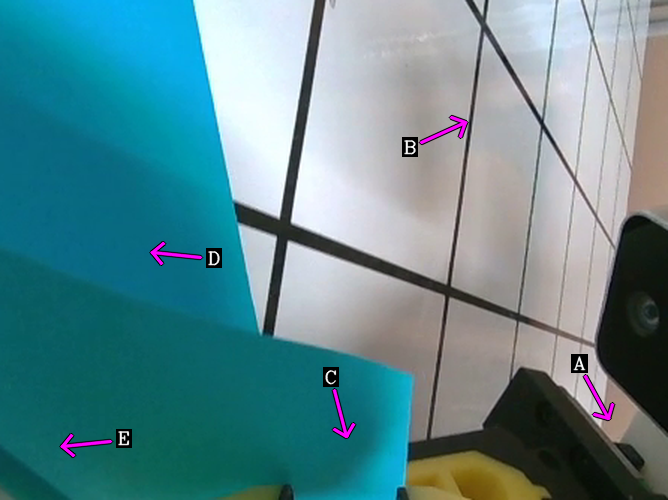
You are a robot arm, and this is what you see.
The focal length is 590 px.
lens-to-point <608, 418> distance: 26.1 in
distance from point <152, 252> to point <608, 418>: 27.2 in
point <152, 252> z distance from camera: 3.8 in
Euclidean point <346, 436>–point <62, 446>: 1.7 in
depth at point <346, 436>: 3.7 in
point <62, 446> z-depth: 3.2 in
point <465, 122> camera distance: 8.5 in
